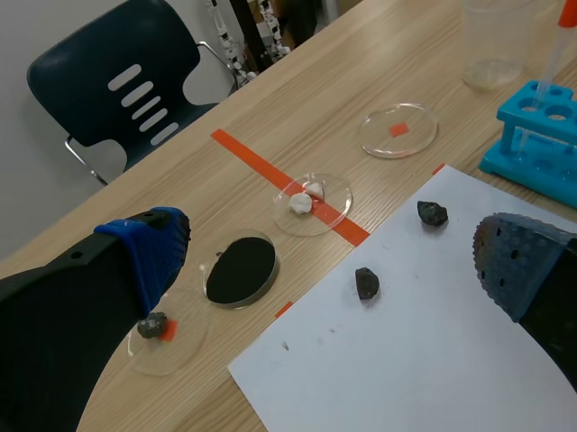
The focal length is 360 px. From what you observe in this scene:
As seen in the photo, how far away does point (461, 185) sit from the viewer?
1.151 feet

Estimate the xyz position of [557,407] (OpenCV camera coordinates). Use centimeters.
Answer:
(17.1, 11.9, 22.6)

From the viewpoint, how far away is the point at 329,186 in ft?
1.330

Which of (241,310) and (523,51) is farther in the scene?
(523,51)

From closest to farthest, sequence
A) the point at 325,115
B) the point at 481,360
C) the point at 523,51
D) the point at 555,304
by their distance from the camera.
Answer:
the point at 555,304, the point at 481,360, the point at 523,51, the point at 325,115

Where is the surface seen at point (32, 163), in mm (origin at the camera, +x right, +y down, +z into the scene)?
(-1004, -230, 1356)

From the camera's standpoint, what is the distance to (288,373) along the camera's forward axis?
290mm

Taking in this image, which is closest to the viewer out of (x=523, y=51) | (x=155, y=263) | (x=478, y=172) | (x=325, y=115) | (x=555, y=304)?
(x=555, y=304)

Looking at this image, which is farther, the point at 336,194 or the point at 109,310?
the point at 336,194

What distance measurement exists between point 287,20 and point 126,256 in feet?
7.965

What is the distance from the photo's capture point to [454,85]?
44.5 cm

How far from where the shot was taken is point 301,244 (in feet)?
1.205

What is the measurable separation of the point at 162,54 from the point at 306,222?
0.937 meters

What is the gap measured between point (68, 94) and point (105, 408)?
0.915m

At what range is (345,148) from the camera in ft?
1.427

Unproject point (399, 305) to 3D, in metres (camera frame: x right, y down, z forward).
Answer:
(0.091, 0.070, 0.297)

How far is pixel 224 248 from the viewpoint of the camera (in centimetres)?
39.6

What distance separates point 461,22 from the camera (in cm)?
52.8

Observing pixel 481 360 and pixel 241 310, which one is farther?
pixel 241 310

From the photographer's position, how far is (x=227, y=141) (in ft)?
1.715

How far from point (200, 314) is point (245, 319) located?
0.165ft

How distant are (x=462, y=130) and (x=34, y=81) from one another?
1.020m

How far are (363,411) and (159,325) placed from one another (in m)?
0.203
